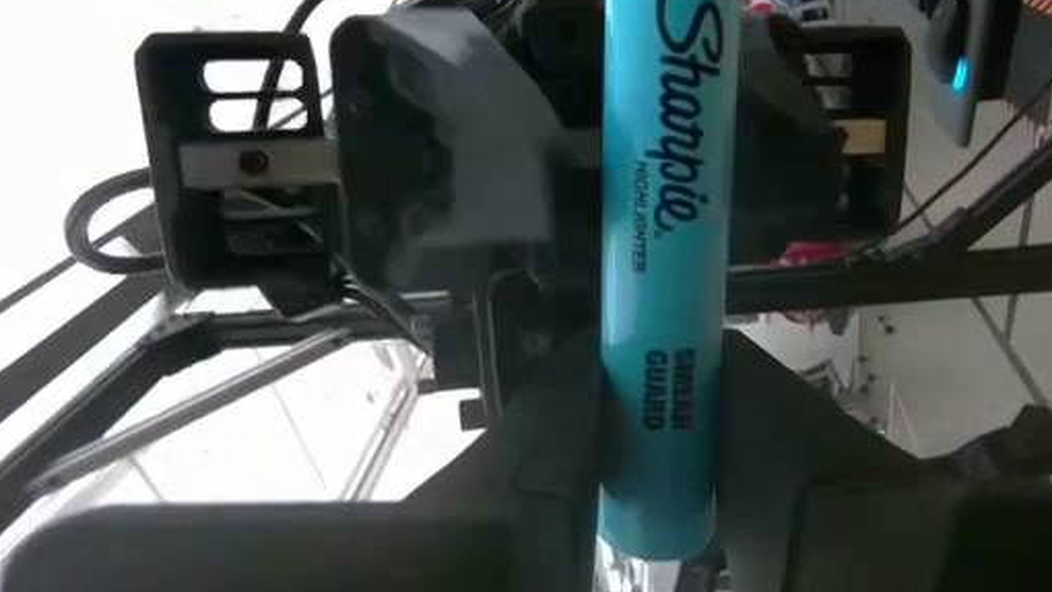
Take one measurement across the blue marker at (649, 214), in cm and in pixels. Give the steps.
True size ≈ 1.6 cm
Edges: (604, 214), (728, 216)
Size in pixels = √((728 − 604)² + (216 − 214)²) = 124 px
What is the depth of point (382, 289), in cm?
14.2
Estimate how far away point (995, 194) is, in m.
0.559
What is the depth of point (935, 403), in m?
4.044
